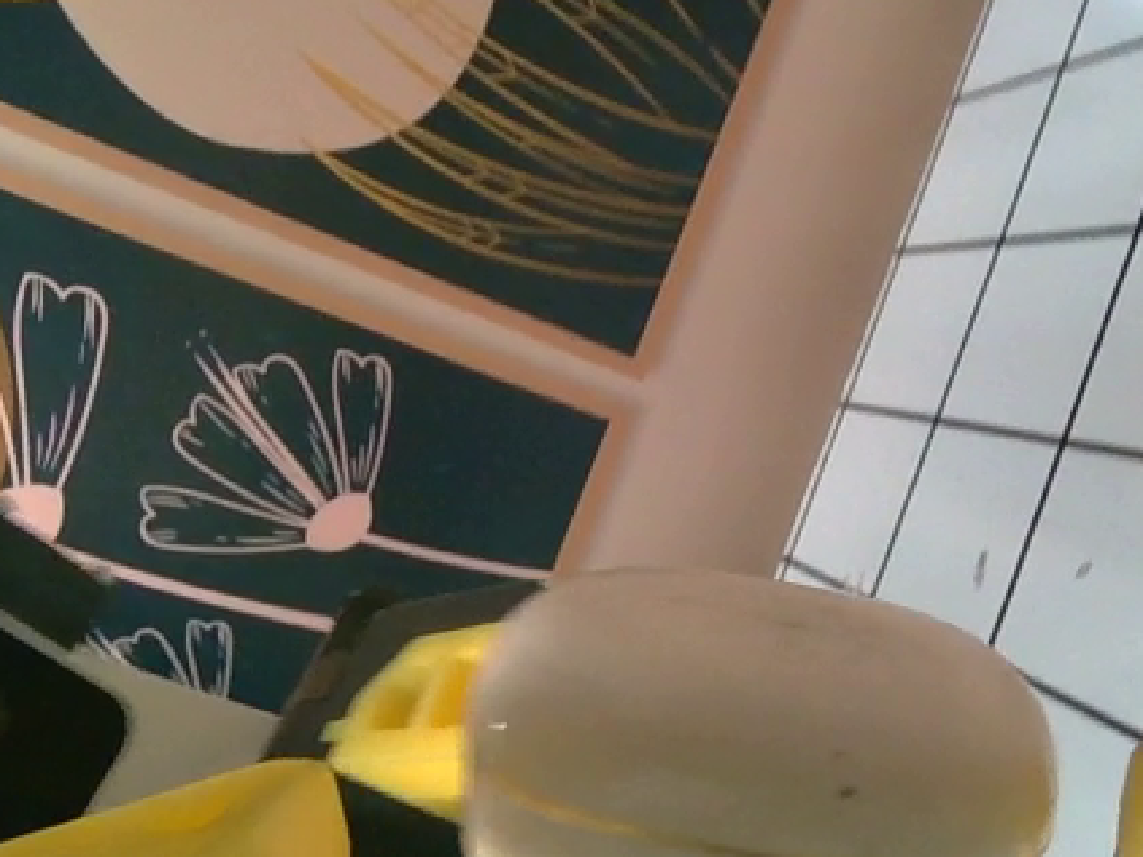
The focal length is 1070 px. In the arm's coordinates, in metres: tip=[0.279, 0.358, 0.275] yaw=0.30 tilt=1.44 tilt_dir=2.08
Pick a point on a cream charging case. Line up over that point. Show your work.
Cream charging case: pixel (826, 755)
Spot straight below the gripper: (726, 811)
Offset right in the image ~ 0.013 m
Offset up in the image ~ -0.001 m
Image right, in the arm's axes = (cos(yaw), sin(yaw)) = (cos(0.30), sin(0.30)) = (0.955, 0.296)
Image up, in the arm's axes = (-sin(yaw), cos(yaw)) = (-0.296, 0.955)
Move = offset right * image right + offset up * image up = 0.013 * (0.955, 0.296) + (-0.001) * (-0.296, 0.955) = (0.013, 0.003) m
Target = tip + move = (0.279, 0.358) + (0.013, 0.003) = (0.292, 0.361) m
Distance to move = sqrt(0.013**2 + 0.003**2) = 0.013 m
Lined up before the move (within 0.02 m)? 0.013 < 0.02, so yes
